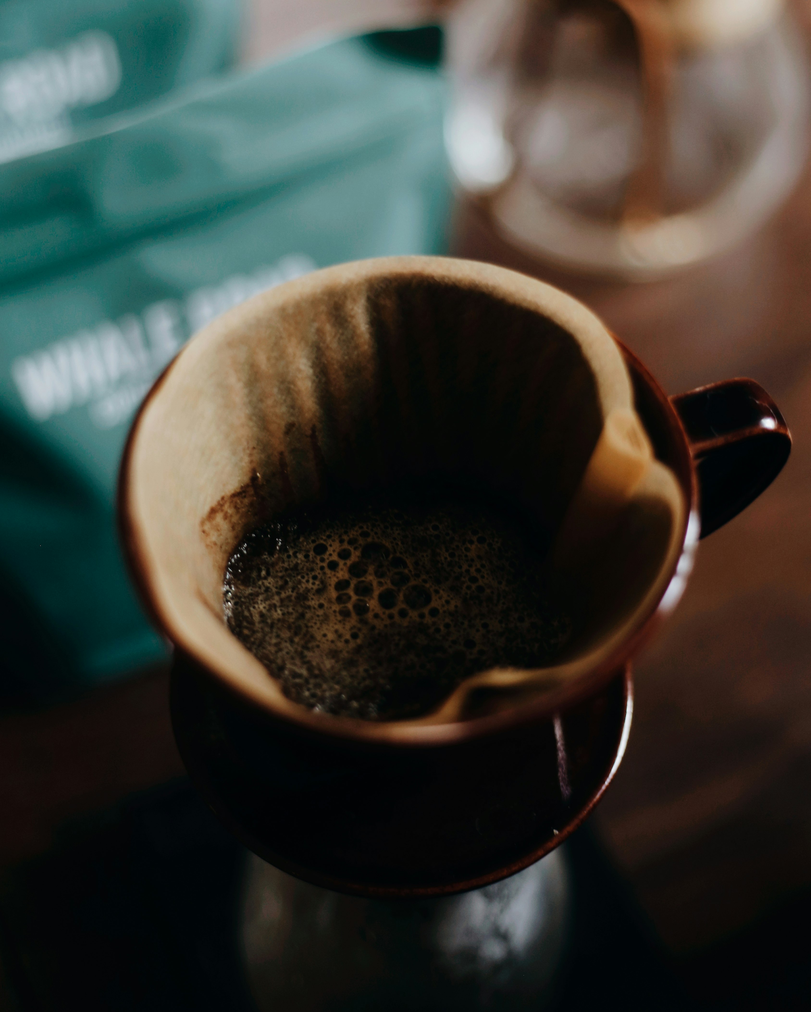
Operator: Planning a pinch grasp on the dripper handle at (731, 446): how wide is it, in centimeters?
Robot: Approximately 2 cm.
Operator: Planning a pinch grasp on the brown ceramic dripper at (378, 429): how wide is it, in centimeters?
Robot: Approximately 11 cm.
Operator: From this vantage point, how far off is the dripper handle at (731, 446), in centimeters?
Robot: Approximately 28 cm.
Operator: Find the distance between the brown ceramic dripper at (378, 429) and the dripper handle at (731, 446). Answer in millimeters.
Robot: Approximately 74 mm.
